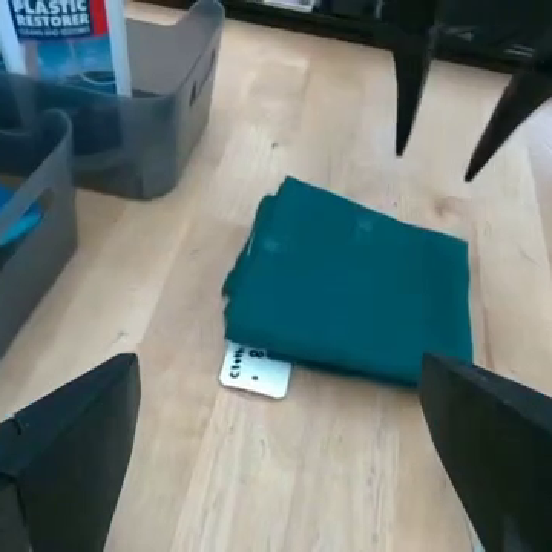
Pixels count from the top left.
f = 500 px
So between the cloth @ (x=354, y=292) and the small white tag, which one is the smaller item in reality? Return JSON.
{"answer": "small white tag"}
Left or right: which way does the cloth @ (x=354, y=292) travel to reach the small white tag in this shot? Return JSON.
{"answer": "left"}
